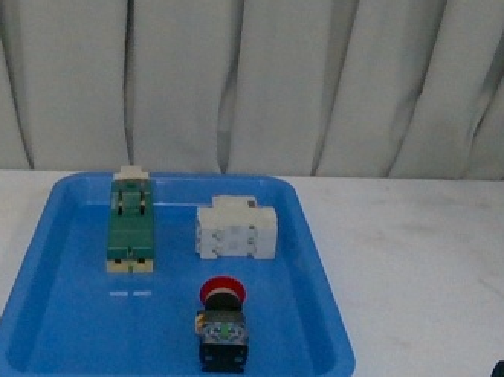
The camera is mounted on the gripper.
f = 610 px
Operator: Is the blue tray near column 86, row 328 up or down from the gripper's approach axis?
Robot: down
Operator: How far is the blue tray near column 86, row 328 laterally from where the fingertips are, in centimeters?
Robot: left: 8.1
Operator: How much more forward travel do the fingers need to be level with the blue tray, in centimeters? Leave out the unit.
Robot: 31.5
